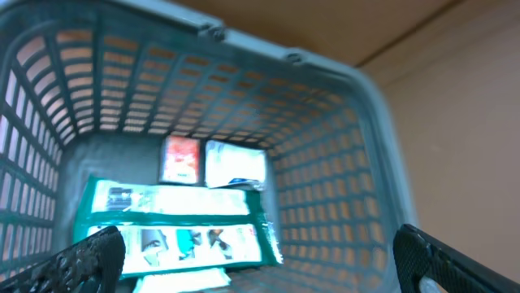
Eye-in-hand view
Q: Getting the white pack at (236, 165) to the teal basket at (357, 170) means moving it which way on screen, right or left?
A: right
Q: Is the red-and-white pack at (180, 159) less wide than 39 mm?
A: No
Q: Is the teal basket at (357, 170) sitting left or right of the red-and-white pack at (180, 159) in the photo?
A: right
